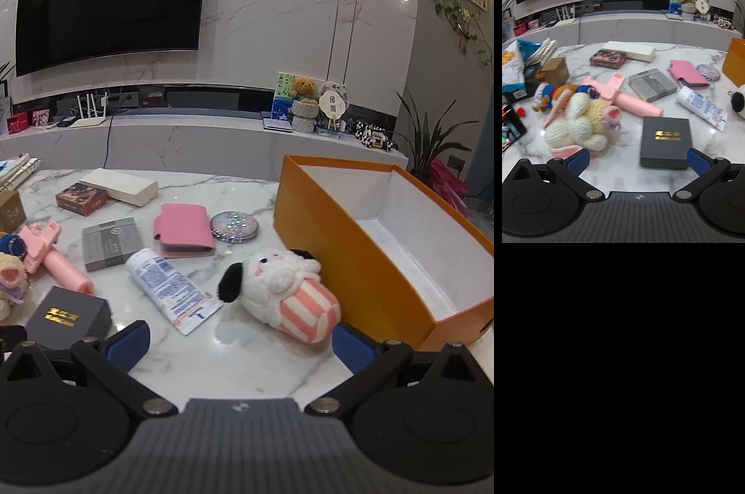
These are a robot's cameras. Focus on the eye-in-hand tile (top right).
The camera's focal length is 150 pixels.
I'm about to grab the black box located at column 666, row 141. How wide is it?
(A) 73 millimeters
(B) 109 millimeters
A
what is distance of the pink wallet located at column 687, row 74 to the camera
(A) 344 millimeters
(B) 222 millimeters
(C) 92 millimeters
(D) 143 millimeters
A
Compare the depth of the grey box located at column 652, row 84 and the knitted rabbit located at column 579, row 124. Which is farther?
(A) the grey box
(B) the knitted rabbit
A
Find the real distance, not the image one, between the marble desk located at column 618, row 171 and the grey box located at column 652, row 84.
(A) 395 millimeters
(B) 819 millimeters
(C) 191 millimeters
C
Estimate depth: the black box located at column 666, row 141.
(A) 55 millimeters
(B) 134 millimeters
(C) 208 millimeters
(D) 86 millimeters
C
